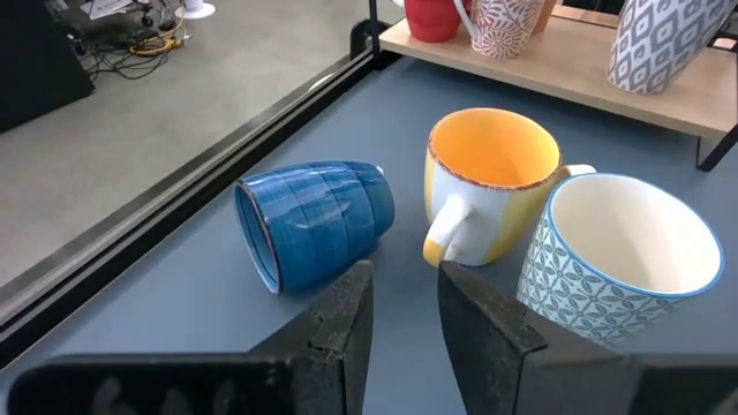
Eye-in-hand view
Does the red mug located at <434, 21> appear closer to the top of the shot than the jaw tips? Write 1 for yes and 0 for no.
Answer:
1
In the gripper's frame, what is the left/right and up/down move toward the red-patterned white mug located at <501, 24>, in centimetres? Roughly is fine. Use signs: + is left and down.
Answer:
-13, -11
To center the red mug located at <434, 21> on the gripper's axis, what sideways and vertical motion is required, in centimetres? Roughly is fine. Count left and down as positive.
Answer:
-6, -12
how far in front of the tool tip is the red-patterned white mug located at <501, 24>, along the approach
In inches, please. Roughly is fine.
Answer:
15
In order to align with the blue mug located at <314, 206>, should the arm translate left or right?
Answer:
left
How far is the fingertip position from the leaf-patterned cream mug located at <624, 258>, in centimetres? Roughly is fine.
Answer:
20
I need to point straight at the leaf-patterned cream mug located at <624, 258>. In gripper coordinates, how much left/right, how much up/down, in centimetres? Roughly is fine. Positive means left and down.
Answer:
-15, 5
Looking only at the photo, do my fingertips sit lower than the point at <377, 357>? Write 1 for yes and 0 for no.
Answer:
0
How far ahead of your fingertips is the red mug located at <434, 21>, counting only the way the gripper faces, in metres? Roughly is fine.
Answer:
0.42
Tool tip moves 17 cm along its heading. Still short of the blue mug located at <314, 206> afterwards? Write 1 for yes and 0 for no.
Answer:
0
